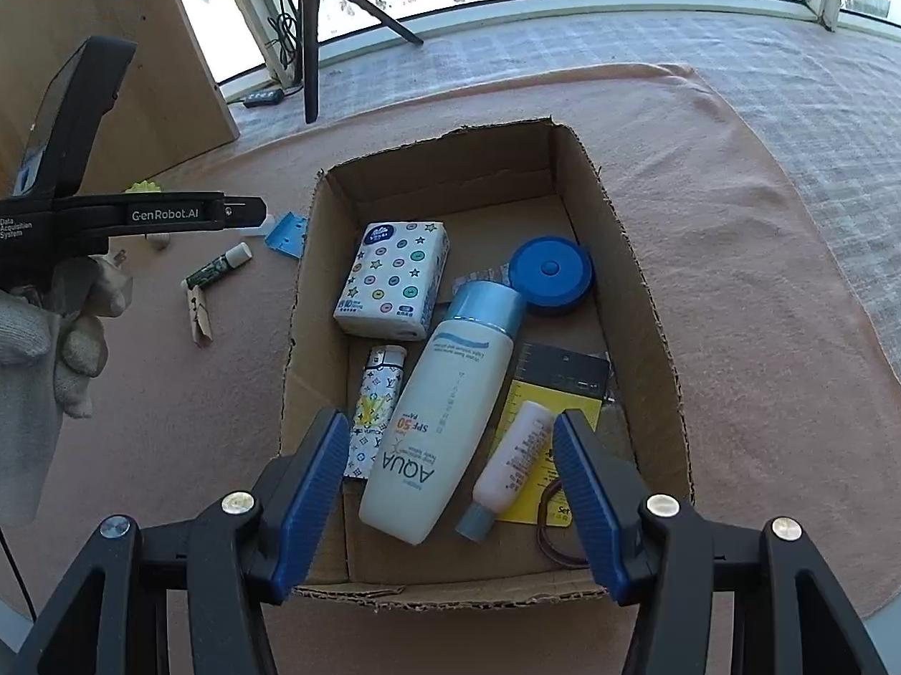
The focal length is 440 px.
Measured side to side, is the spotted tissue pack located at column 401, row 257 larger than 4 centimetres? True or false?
True

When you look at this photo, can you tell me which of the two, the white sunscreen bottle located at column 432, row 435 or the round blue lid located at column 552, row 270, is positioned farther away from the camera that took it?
I'd go with the round blue lid.

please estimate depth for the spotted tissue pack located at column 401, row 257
Roughly 26.2 centimetres.

